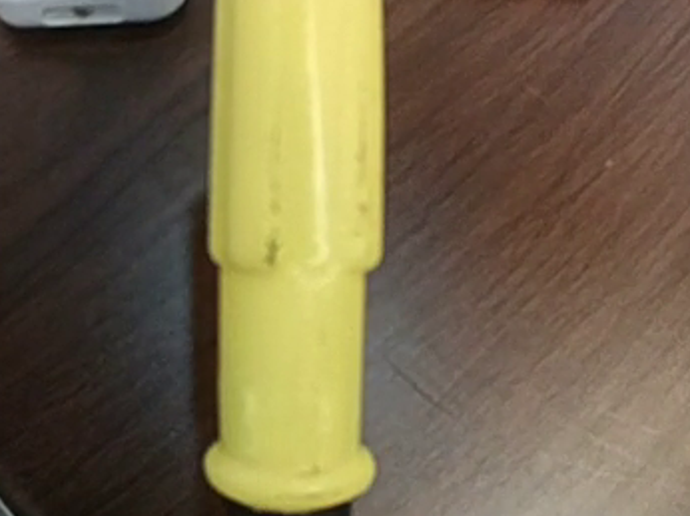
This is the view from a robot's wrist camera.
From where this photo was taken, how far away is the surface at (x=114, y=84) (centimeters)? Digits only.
14.4
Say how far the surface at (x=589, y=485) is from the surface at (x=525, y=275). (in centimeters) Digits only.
4.8
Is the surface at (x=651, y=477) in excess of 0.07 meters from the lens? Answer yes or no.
yes
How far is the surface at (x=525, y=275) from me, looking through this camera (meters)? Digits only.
0.145
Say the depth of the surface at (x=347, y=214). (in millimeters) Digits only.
66
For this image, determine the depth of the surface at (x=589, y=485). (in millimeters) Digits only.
133
